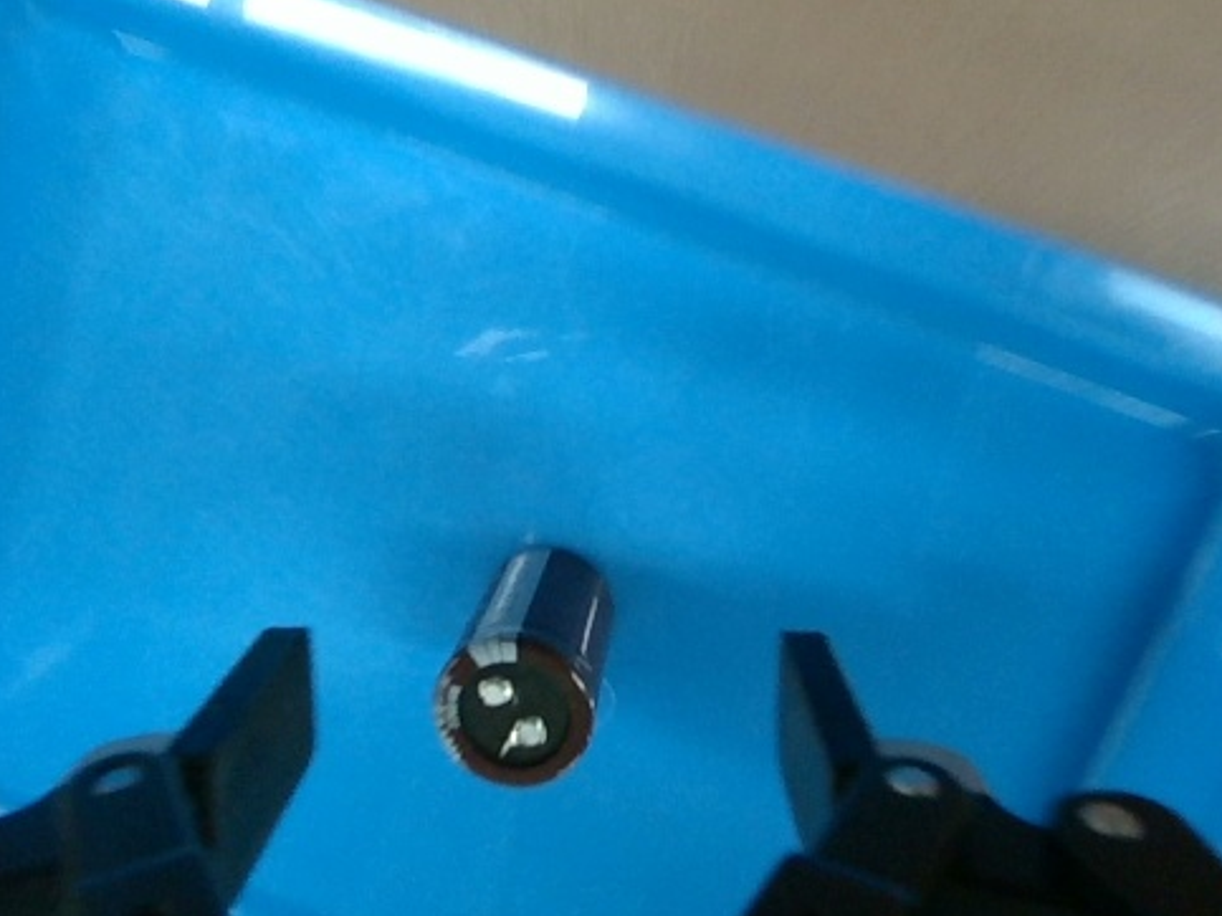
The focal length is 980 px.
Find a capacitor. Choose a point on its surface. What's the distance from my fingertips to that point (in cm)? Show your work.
Where the fingertips would meet: at (543, 703), depth ≈ 16.4 cm
Capacitor: at (514, 699), depth ≈ 17.8 cm
Ahead = object depth - fingertip depth = 17.8 - 16.4 = 1.4 cm
Right of the fingertips ≈ -0.6 cm
Down from the fingertips ≈ 0.5 cm
Distance = √(ahead² + right² + down²) = √(1.4² + (-0.6)² + 0.5²) = 1.6 cm
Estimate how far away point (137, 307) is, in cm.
22.4
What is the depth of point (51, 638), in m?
0.24
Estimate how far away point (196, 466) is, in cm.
22.9
